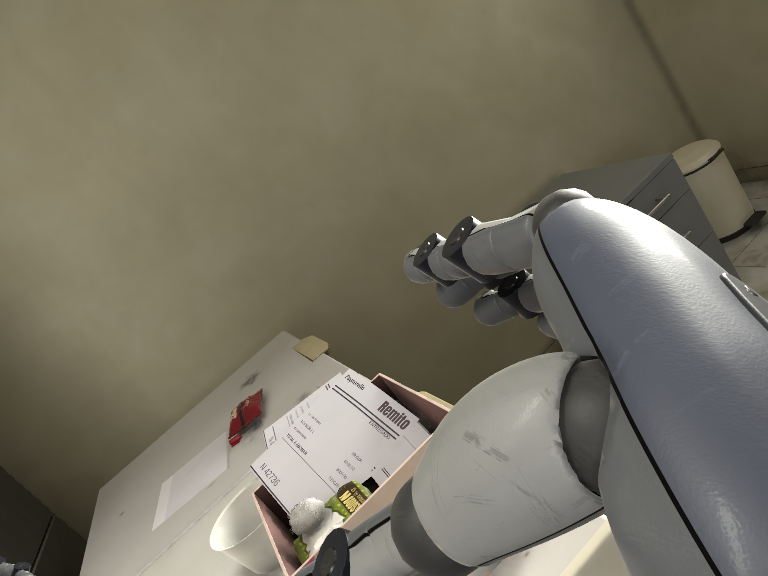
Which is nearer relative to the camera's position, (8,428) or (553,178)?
(8,428)

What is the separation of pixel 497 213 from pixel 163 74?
1.300 meters

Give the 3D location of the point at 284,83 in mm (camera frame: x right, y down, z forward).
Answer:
(-339, -697, 1994)

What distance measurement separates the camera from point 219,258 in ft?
6.384

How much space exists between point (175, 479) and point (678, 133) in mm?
2513

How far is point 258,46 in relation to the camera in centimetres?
195.7

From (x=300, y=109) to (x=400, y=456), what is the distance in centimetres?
164.6

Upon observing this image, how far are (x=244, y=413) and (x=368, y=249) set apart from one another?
967 millimetres

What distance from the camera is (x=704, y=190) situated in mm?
2309

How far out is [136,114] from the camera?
72.12 inches

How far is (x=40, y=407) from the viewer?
1.777m

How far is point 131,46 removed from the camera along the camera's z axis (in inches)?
71.52

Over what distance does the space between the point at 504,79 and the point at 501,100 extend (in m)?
0.084

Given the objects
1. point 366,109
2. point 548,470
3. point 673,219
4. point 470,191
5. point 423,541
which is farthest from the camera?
point 470,191

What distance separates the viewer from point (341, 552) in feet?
0.462

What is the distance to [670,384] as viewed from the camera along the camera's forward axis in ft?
0.269

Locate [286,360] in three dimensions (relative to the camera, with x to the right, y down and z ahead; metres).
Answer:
(-0.254, 0.189, 1.526)

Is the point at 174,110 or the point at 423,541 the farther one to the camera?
the point at 174,110

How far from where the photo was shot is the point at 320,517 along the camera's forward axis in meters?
0.551

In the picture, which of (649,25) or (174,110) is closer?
(174,110)

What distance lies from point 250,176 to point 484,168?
2.981ft

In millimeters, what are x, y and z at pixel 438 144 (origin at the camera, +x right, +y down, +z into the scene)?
(206, -543, 2217)

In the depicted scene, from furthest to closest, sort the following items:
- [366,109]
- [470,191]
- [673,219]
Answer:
[470,191] → [366,109] → [673,219]
